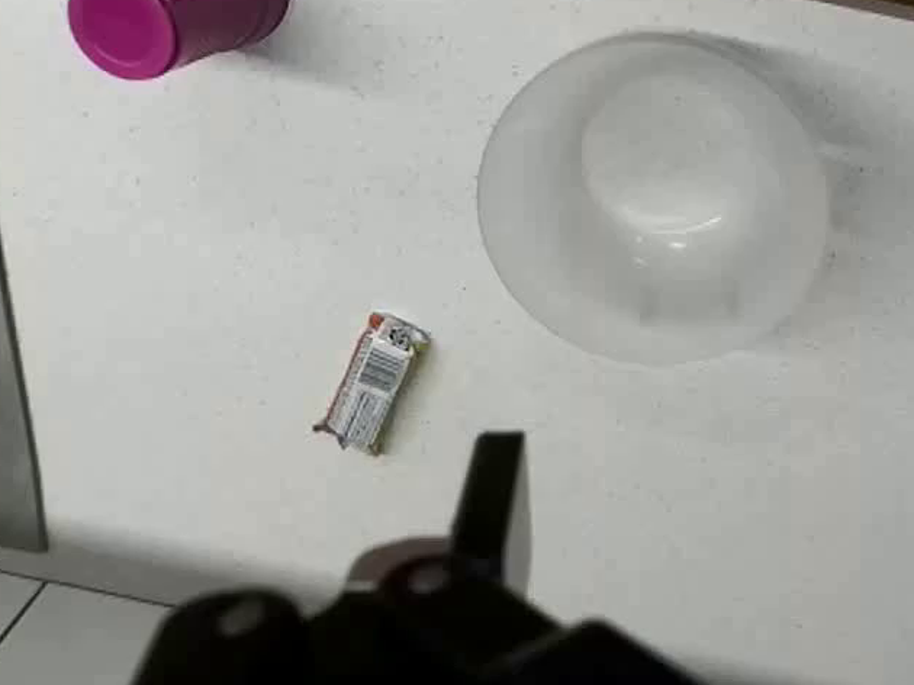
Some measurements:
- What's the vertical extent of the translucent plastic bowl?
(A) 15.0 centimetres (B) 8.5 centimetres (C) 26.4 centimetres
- B
